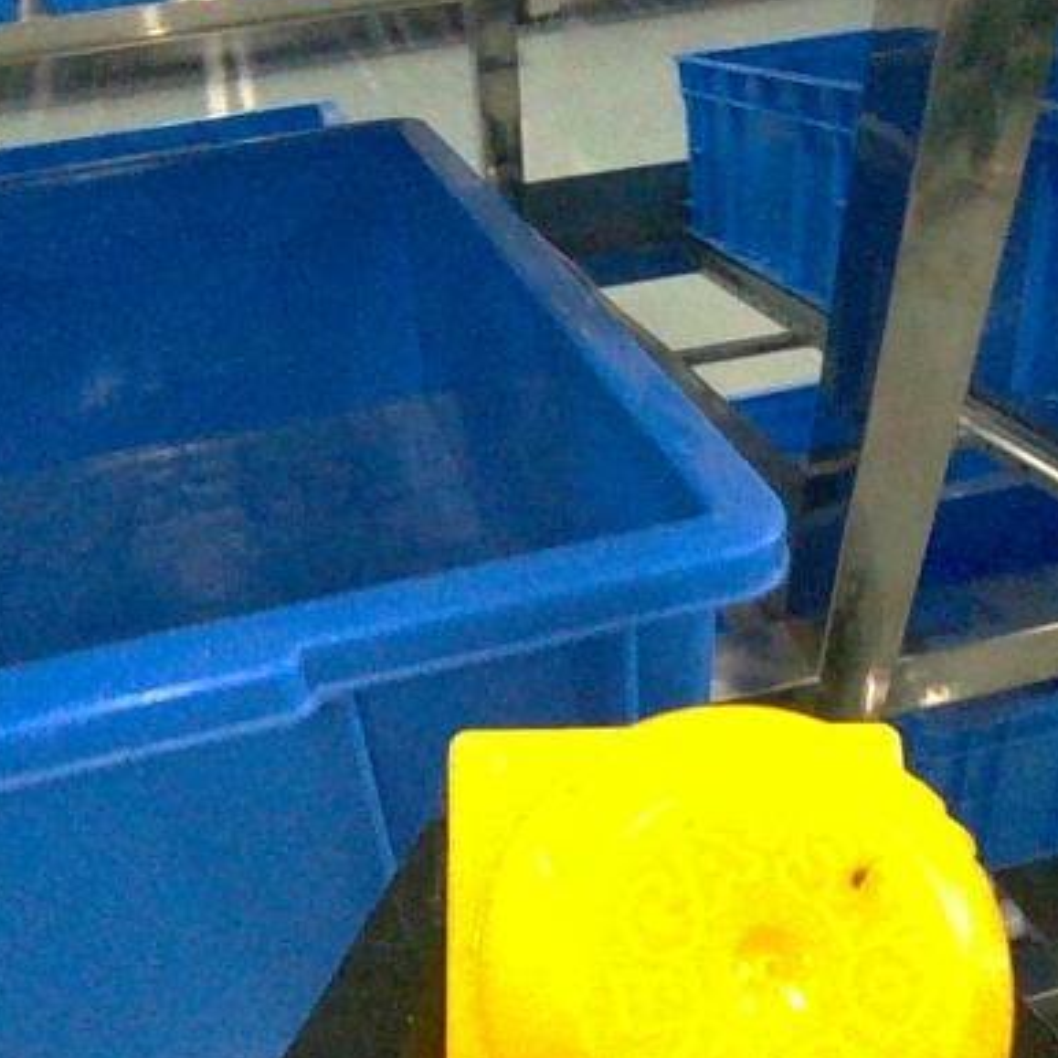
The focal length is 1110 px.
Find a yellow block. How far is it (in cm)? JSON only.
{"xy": [730, 974], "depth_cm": 6.0}
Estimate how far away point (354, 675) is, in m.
0.227
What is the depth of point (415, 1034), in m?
0.069
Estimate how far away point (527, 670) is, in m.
0.247
